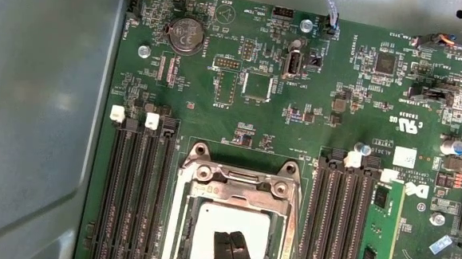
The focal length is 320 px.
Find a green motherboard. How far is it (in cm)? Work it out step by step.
Location: (253, 80)
Edges: (99, 141), (447, 141)
Apparent size = 447 - 99 = 348 px
True size ≈ 21.2 cm
Distance from the camera = focal length · true size / apparent size = 320 · 21.2 / 348 = 19.5 cm
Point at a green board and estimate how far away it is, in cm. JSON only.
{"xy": [233, 98], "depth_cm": 19.3}
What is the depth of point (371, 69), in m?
0.192
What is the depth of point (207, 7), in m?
0.195
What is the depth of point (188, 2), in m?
0.196
